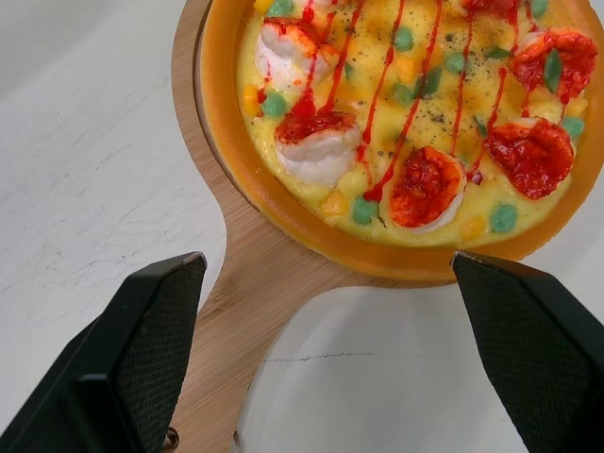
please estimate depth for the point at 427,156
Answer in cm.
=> 14.5
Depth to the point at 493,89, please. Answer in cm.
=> 15.3
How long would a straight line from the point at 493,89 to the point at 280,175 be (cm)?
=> 9.6
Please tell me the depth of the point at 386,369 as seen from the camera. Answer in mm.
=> 144
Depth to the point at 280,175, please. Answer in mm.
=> 143
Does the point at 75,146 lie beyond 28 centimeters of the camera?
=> no
